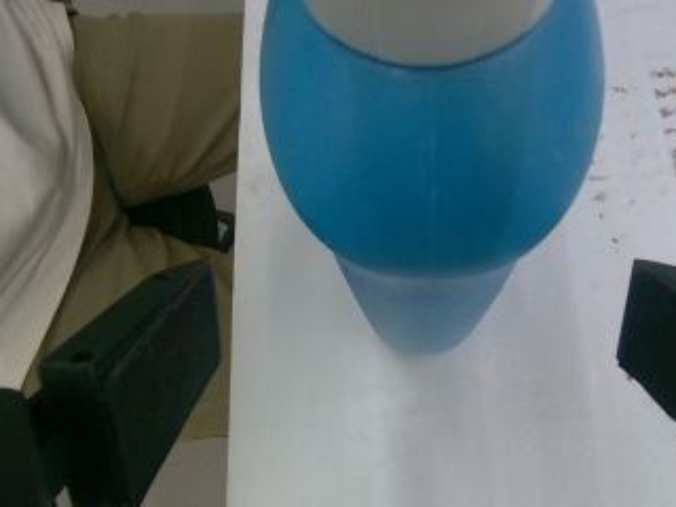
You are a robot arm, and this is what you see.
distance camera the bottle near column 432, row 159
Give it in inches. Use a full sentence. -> The camera depth at the bottle near column 432, row 159 is 2.2 in.
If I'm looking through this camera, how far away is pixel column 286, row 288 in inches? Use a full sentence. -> Pixel column 286, row 288 lies at roughly 9.1 in from the camera.
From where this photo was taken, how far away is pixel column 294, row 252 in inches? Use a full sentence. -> The distance from the camera to pixel column 294, row 252 is 9.3 in.
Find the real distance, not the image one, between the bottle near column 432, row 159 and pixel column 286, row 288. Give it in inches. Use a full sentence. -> distance from the bottle near column 432, row 159 to pixel column 286, row 288 is roughly 7.2 in
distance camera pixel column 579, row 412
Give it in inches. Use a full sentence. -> Pixel column 579, row 412 has a depth from the camera of 7.6 in.
